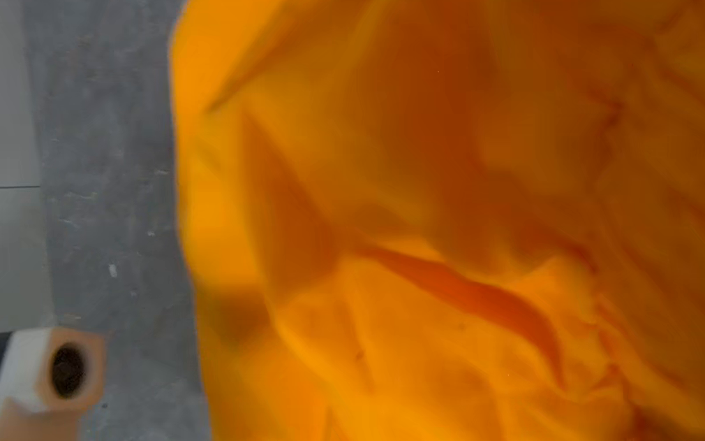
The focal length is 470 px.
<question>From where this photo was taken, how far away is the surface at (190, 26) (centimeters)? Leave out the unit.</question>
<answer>21.8</answer>
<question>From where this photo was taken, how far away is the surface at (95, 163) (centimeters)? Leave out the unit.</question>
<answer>35.1</answer>
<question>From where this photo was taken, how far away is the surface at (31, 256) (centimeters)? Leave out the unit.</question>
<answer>51.2</answer>
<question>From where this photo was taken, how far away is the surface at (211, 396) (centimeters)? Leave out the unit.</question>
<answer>22.2</answer>
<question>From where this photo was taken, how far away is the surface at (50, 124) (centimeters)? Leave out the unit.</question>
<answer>40.7</answer>
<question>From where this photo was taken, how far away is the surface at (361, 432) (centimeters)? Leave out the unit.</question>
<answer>15.6</answer>
